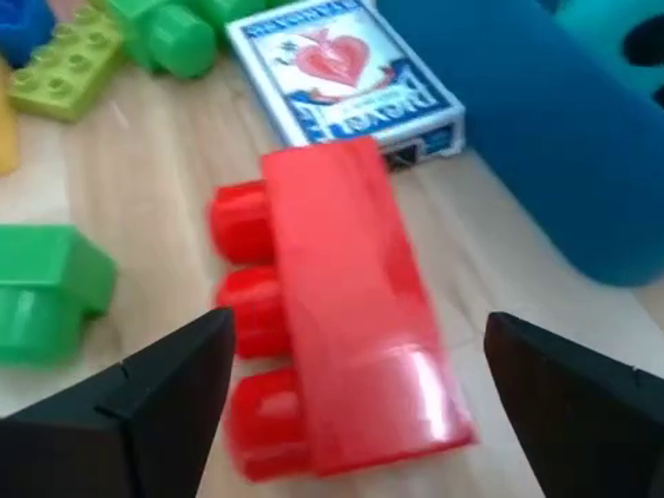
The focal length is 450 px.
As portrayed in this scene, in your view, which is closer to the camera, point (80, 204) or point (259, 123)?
point (80, 204)

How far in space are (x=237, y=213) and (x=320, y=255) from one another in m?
0.035

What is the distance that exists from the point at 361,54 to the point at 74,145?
0.416 ft

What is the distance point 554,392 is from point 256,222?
0.094 m

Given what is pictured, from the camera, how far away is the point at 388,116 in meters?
0.168

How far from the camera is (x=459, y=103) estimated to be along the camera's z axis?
17.1 centimetres

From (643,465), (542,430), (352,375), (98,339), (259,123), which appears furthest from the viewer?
(259,123)

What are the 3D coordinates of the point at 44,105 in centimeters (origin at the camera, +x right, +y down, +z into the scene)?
(-12.2, -6.1, 18.8)

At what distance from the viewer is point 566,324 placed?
14.7 centimetres

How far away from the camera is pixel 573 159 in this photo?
0.437 feet

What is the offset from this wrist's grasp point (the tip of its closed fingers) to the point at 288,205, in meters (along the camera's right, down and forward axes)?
(-0.020, -0.031, 0.022)

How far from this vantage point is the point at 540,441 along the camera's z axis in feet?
0.281

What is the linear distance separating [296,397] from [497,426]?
63 mm

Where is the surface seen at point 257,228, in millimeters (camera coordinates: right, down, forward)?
(-24, -6, 142)

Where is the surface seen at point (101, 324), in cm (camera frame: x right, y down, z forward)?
(-7.7, 2.5, 14.7)

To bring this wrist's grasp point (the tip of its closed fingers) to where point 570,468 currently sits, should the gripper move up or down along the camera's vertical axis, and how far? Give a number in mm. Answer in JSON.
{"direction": "down", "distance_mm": 19}

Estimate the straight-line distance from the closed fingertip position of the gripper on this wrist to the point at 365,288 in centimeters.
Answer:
1.2

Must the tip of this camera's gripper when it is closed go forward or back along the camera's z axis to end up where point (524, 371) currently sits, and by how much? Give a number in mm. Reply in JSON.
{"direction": "back", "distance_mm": 19}

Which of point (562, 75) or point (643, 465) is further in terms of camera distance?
point (562, 75)

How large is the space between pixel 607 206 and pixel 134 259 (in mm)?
153

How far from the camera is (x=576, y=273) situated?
156mm

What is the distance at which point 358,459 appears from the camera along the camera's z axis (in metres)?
0.098

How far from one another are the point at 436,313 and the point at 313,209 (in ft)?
0.179

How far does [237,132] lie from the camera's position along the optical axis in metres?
0.190

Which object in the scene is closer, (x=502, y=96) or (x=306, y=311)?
(x=306, y=311)

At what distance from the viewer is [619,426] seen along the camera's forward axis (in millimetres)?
67

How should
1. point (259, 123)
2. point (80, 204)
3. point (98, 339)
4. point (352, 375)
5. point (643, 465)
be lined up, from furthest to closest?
1. point (259, 123)
2. point (80, 204)
3. point (98, 339)
4. point (352, 375)
5. point (643, 465)
